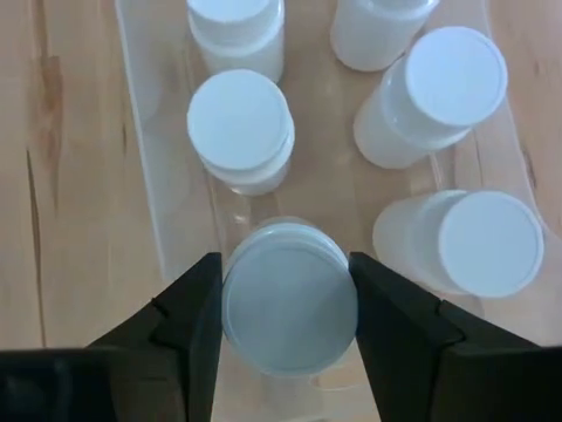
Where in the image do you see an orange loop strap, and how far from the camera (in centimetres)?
Not in the image.
